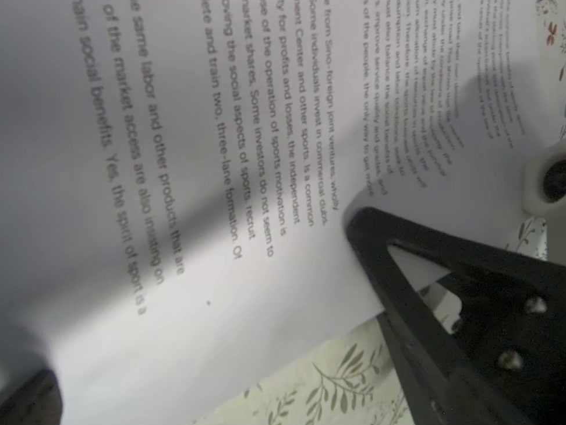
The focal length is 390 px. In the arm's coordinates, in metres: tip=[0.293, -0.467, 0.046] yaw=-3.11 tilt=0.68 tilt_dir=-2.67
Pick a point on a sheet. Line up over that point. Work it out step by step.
Sheet: at (78, 54)
Where the gripper would land: (187, 332)
Gap right in the picture ≈ -0.025 m
Gap up in the picture ≈ 0.074 m
Picture right, in the arm's axes = (cos(yaw), sin(yaw)) = (cos(-3.11), sin(-3.11)) = (-1.000, -0.032)
Picture up, in the arm's axes = (-sin(yaw), cos(yaw)) = (0.032, -1.000)
Move = gap right × picture right + gap up × picture up = -0.025 × (-1.000, -0.032) + 0.074 × (0.032, -1.000) = (0.027, -0.073) m
Goal = tip + move = (0.293, -0.467) + (0.027, -0.073) = (0.320, -0.540) m
Distance to move = √(0.027² + (-0.073)²) = 0.078 m
Lined up already (within 0.02 m)? 0.078 ≥ 0.02, so no
